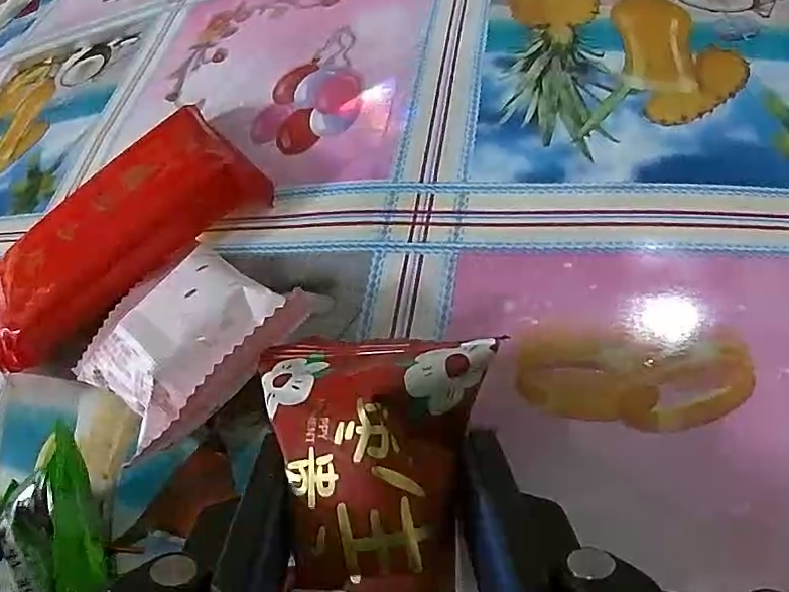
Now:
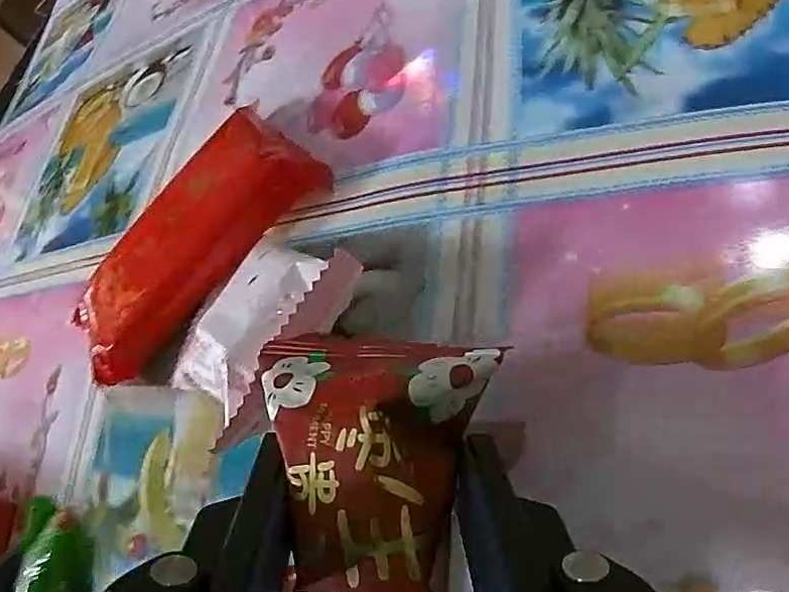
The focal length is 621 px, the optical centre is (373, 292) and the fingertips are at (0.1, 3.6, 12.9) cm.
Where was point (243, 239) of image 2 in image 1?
[172, 240]
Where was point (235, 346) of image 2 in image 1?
[162, 356]
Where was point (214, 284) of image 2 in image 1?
[136, 282]
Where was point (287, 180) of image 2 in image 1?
[227, 186]
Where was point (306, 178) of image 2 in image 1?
[246, 187]
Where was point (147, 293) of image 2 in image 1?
[63, 281]
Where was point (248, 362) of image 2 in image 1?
[171, 369]
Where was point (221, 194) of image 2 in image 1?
[155, 190]
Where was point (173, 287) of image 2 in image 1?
[91, 278]
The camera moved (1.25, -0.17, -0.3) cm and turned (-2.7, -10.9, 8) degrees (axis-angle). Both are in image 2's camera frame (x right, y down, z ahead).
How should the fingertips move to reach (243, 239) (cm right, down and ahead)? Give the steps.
Match in image 1: (172, 240)
Lens distortion: too large to triangulate
Depth ≈ 18.4 cm
Right of the camera = (x - centre x) * depth / focal length = (243 - 373) * 18.4 / 621 = -3.9 cm
Down from the camera = (y - centre y) * depth / focal length = (239 - 292) * 18.4 / 621 = -1.6 cm
Offset = (right, down, depth) - fingertips = (-3.9, -1.6, 18.4) - (0.1, 3.6, 12.9) = (-4.0, -5.2, 5.5) cm
Between the fingers? no
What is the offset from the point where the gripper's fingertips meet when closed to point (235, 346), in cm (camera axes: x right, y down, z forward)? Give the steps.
Match in image 1: (162, 356)
Lens distortion: too large to triangulate
Depth ≈ 14.7 cm
Right of the camera = (x - centre x) * depth / focal length = (235 - 373) * 14.7 / 621 = -3.3 cm
Down from the camera = (y - centre y) * depth / focal length = (346 - 292) * 14.7 / 621 = 1.3 cm
Offset = (right, down, depth) - fingertips = (-3.3, 1.3, 14.7) - (0.1, 3.6, 12.9) = (-3.4, -2.3, 1.8) cm
Between the fingers? no
